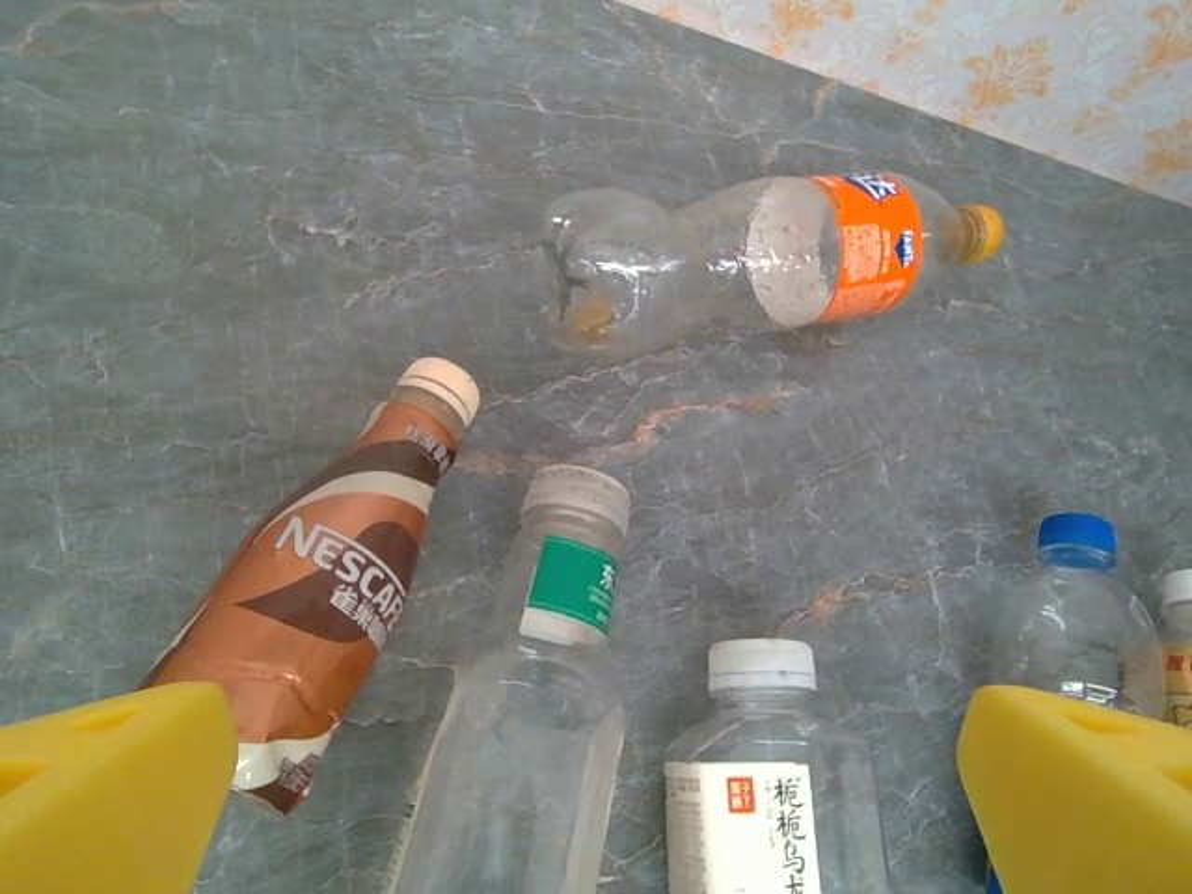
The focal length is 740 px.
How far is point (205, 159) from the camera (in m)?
0.324
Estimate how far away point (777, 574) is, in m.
0.329
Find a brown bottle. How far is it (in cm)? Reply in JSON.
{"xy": [291, 624], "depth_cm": 21.0}
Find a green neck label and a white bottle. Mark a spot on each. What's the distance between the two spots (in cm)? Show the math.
Green neck label: pixel (572, 585), depth ≈ 25.1 cm
White bottle: pixel (772, 792), depth ≈ 24.4 cm
Offset across the image ≈ 9.5 cm
Depth offset = 25.1 - 24.4 = 0.7 cm
Distance = √(offset across the image² + depth offset²) = √(9.5² + 0.7²) = 9.5 cm
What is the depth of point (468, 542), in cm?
29.6
